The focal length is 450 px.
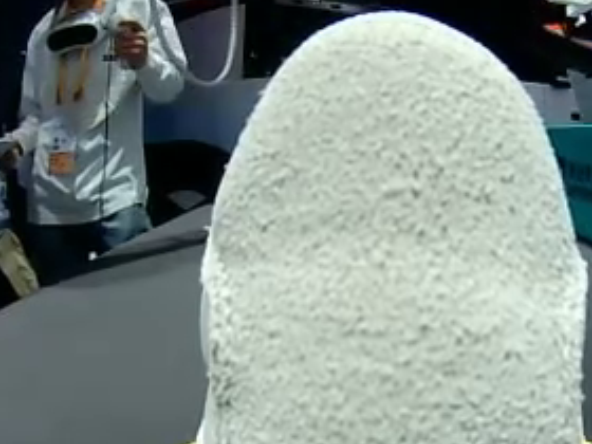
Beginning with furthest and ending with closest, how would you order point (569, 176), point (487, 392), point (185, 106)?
point (185, 106)
point (569, 176)
point (487, 392)

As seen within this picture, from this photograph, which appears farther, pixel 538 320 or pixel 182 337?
pixel 182 337

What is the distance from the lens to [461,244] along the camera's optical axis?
0.062 m

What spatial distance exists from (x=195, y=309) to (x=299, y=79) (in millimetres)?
286

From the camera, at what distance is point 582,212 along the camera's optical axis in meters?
0.458

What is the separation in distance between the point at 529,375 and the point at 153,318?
1.013ft

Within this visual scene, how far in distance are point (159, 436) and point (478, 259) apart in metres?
0.170

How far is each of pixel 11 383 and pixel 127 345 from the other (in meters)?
0.087

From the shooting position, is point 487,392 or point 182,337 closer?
point 487,392

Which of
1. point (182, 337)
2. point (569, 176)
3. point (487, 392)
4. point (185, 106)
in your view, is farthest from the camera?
point (185, 106)

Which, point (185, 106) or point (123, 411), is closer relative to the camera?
point (123, 411)

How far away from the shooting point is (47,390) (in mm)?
221

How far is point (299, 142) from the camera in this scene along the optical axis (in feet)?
0.232

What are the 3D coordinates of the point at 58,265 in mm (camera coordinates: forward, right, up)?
(1146, -682, -98)

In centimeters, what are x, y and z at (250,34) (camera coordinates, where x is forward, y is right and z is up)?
(257.6, -31.6, 113.7)

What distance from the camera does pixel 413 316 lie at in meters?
0.059

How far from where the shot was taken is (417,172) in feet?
0.216

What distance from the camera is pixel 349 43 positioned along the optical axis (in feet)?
0.240

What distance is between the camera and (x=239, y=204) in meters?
0.072

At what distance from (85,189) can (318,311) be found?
121.0 centimetres

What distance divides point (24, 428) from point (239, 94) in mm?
2557

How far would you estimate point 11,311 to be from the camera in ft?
1.185

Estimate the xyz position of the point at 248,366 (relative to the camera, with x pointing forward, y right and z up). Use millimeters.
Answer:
(65, -8, -21)
